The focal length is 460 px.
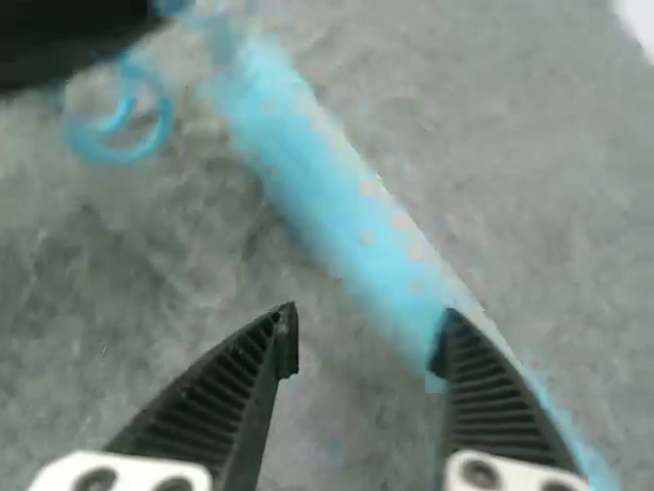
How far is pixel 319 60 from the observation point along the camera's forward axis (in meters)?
0.28

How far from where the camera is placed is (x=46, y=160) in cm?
21.4

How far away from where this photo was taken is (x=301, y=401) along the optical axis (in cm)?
23.1

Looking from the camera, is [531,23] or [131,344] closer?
[131,344]

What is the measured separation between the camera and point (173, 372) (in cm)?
21.4

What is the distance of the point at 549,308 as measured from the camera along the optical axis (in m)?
0.29

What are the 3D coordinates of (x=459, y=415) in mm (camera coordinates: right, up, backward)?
(23, -32, -88)

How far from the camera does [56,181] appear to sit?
214 millimetres

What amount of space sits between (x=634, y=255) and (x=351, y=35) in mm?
249

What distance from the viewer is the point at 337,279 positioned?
0.25 m

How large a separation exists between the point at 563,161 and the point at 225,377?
0.30 m

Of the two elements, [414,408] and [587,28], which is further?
[587,28]

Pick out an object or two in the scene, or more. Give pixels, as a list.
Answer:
- pouch (327, 205)

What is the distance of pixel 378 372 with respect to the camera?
247 mm

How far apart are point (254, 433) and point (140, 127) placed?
186mm

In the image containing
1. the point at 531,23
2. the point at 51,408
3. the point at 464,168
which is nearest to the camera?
the point at 51,408

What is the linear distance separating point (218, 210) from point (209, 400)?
156mm

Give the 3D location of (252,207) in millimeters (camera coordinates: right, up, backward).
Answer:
(-44, 20, -242)
